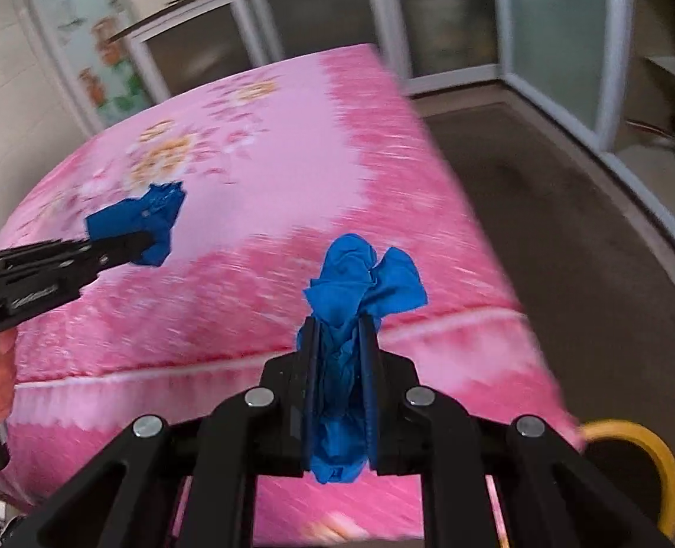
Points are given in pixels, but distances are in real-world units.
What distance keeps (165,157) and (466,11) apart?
124.2cm

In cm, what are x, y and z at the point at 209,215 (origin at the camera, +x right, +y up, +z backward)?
(-13.9, 6.2, -37.6)

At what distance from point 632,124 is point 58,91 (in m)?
2.635

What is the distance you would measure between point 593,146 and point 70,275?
1208 mm

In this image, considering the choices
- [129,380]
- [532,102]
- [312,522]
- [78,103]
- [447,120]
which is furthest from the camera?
[78,103]

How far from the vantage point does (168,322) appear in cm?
28.9

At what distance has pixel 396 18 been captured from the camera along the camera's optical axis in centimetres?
103.7

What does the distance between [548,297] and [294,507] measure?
79.6 centimetres

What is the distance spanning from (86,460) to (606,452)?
631mm

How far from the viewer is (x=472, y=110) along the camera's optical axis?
52.44 inches

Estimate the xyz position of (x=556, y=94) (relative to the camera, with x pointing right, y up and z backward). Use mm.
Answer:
(738, 579, -940)

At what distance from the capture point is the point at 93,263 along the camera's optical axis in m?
0.167

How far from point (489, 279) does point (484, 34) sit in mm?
1364

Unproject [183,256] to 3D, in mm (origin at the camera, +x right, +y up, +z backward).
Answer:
(-155, 15, -343)

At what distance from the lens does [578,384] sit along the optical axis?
63.3 centimetres

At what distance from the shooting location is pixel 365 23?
3.440 ft

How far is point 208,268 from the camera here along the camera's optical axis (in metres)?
0.323

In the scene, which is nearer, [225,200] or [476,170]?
[225,200]

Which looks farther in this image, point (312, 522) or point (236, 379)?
point (236, 379)

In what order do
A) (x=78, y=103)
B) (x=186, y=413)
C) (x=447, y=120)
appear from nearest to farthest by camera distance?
(x=186, y=413)
(x=447, y=120)
(x=78, y=103)

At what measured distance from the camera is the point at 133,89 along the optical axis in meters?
1.917

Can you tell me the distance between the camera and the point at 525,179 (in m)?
1.027

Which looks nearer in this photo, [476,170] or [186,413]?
[186,413]
